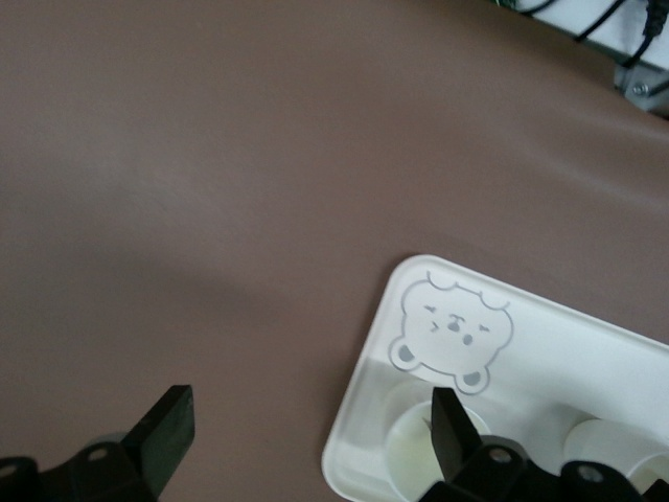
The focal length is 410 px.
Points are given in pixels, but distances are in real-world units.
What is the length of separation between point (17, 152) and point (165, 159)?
0.130m

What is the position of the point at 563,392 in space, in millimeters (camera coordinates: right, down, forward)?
(202, 123, 360)

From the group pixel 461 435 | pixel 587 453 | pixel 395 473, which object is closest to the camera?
pixel 461 435

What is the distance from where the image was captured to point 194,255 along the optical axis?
356mm

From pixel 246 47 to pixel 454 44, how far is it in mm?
186

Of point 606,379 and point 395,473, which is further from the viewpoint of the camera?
point 606,379

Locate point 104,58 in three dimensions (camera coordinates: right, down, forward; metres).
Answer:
(-0.207, -0.175, 0.355)

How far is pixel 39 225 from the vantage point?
0.353 m

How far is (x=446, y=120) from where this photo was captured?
14.23 inches

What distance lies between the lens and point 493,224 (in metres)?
0.362

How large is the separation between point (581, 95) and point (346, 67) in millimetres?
215

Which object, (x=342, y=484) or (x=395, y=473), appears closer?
(x=395, y=473)

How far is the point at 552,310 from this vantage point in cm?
35.9

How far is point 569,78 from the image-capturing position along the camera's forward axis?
14.33 inches

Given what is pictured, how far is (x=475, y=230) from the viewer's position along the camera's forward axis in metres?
0.361

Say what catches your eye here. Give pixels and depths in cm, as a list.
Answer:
- tray [585, 344]: 36.0 cm
- free cup [413, 451]: 27.1 cm

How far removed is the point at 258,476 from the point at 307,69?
363mm

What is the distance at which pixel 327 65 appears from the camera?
360mm
